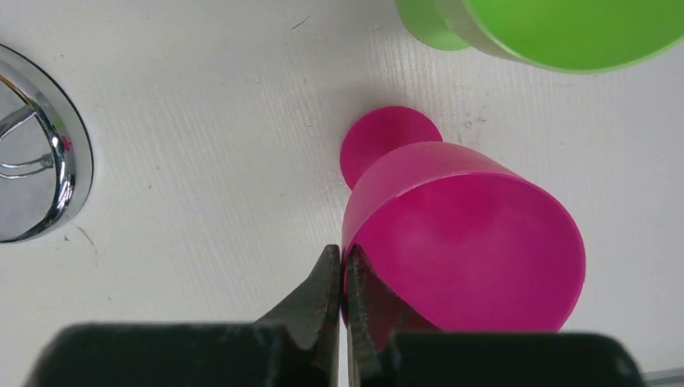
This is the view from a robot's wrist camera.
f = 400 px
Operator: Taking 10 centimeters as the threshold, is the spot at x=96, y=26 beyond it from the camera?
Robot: yes
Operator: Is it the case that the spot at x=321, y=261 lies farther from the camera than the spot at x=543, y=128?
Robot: no
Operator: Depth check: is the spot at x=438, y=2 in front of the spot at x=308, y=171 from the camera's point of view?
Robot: yes
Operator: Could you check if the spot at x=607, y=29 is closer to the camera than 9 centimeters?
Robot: no
